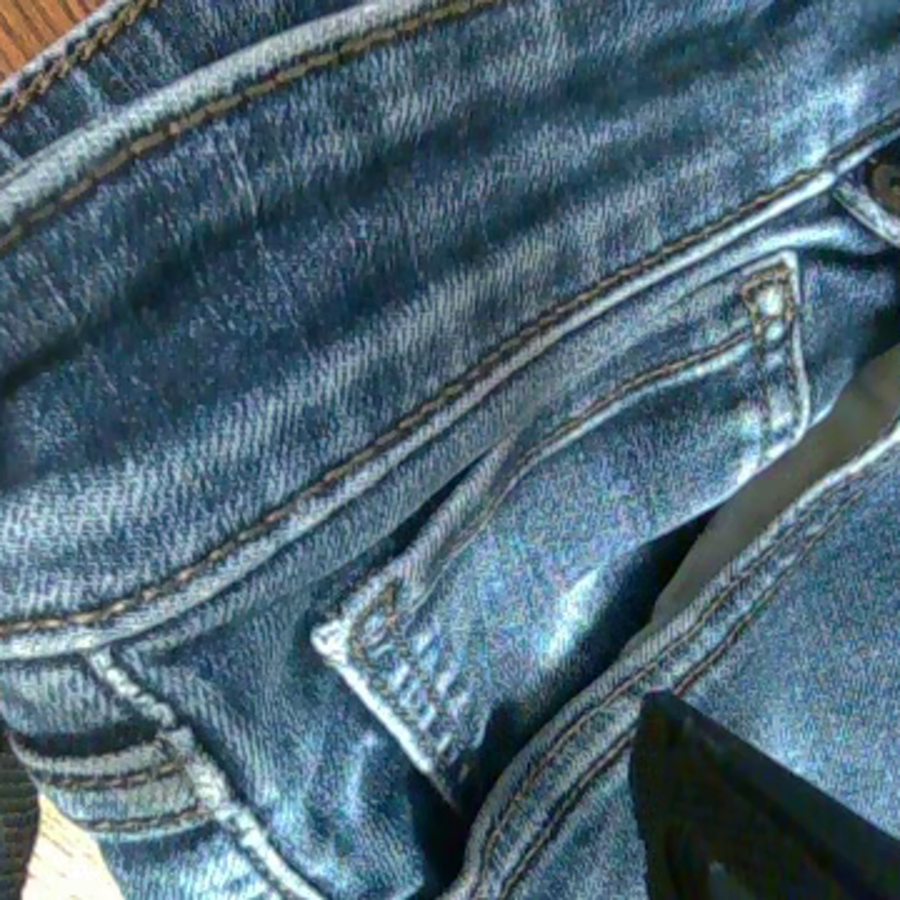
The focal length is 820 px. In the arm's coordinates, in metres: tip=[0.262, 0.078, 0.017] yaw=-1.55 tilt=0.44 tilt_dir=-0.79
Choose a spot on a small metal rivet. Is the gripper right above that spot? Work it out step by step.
Small metal rivet: pixel (896, 188)
Where the gripper would land: (342, 740)
Error right in the image: about 0.077 m
Error up in the image: about 0.066 m
Image right, in the arm's axes = (cos(yaw), sin(yaw)) = (cos(-1.55), sin(-1.55)) = (0.021, -1.000)
Image up, in the arm's axes = (-sin(yaw), cos(yaw)) = (1.000, 0.021)
Move = error right * image right + error up * image up = 0.077 * (0.021, -1.000) + 0.066 * (1.000, 0.021) = (0.068, -0.076) m
New position = tip + move = (0.262, 0.078) + (0.068, -0.076) = (0.330, 0.002) m
Distance to move = sqrt(0.068^2 + (-0.076)^2) = 0.102 m
Lined up (within 0.02 m)? 0.102 >= 0.02, so no
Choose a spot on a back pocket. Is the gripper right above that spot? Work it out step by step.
Back pocket: pixel (491, 621)
Where the gripper would land: (342, 740)
Error right in the image: about 0.023 m
Error up in the image: about 0.010 m
Image right, in the arm's axes = (cos(yaw), sin(yaw)) = (cos(-1.55), sin(-1.55)) = (0.021, -1.000)
Image up, in the arm's axes = (-sin(yaw), cos(yaw)) = (1.000, 0.021)
Move = error right * image right + error up * image up = 0.023 * (0.021, -1.000) + 0.010 * (1.000, 0.021) = (0.010, -0.023) m
New position = tip + move = (0.262, 0.078) + (0.010, -0.023) = (0.272, 0.055) m
Distance to move = sqrt(0.010^2 + (-0.023)^2) = 0.025 m
Lined up (within 0.02 m)? 0.025 >= 0.02, so no
